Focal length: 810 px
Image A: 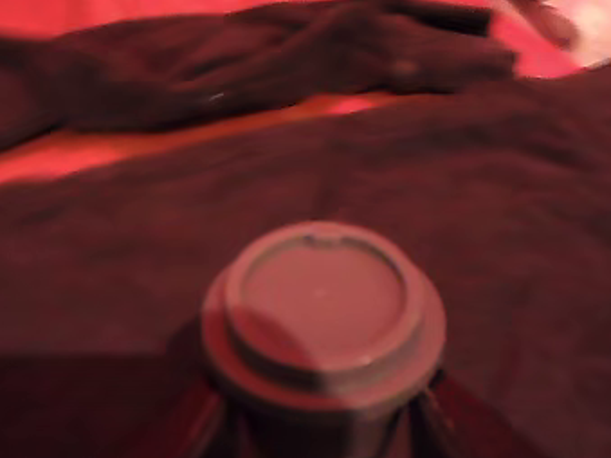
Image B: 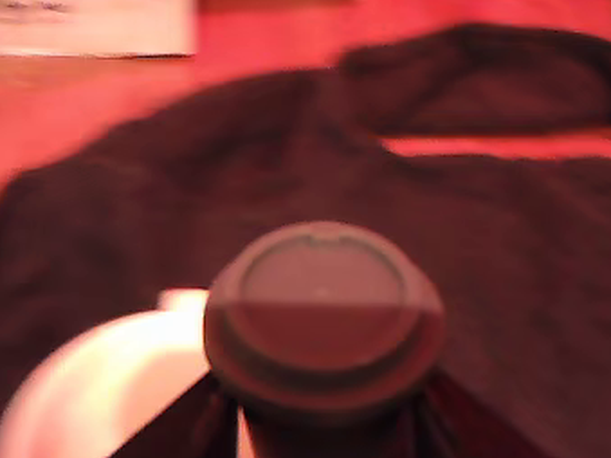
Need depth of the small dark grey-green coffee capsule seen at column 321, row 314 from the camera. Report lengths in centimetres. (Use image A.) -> About 10.3 centimeters.
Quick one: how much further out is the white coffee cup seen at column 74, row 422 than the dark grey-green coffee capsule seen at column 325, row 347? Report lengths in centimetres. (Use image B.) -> About 11.1 centimeters.
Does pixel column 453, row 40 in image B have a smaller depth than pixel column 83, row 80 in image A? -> No.
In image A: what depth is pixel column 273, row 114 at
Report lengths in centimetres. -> About 39.1 centimeters.
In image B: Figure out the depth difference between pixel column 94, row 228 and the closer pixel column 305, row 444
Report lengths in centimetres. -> About 22.3 centimeters.
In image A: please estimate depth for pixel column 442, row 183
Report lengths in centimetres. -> About 35.5 centimeters.
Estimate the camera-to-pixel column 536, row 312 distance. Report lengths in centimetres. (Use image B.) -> About 33.8 centimeters.
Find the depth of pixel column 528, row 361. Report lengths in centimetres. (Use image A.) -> About 28.4 centimeters.
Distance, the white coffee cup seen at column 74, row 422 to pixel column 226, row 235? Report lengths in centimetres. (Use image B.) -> About 14.7 centimeters.
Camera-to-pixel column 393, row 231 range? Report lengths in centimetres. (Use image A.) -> About 32.8 centimeters.
